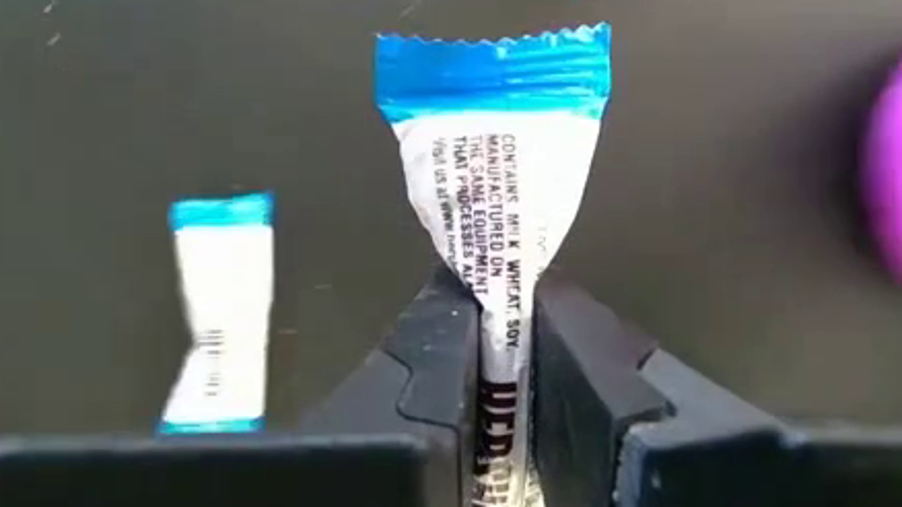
In the wrist camera image, the vertical offset of the blue-and-white candy at pixel (x=491, y=167) from the gripper's pointing line is 1.0 inches up.
